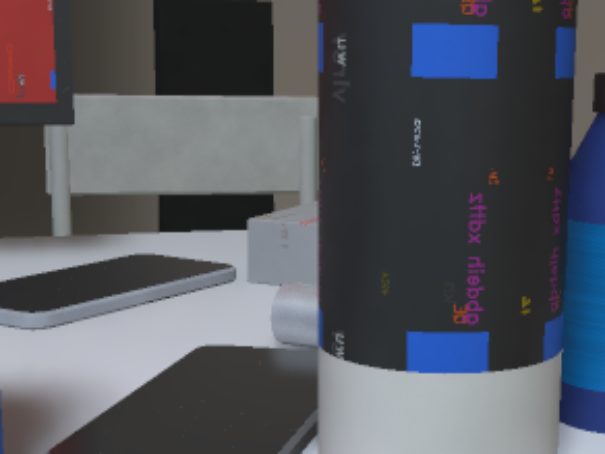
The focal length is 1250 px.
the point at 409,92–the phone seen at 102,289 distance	12.7 inches
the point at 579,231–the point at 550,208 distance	2.7 inches
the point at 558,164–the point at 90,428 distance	6.7 inches
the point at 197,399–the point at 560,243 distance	5.7 inches
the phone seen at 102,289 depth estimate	24.7 inches
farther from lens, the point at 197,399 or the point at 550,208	the point at 197,399
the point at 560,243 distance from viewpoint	14.3 inches
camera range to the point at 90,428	16.0 inches
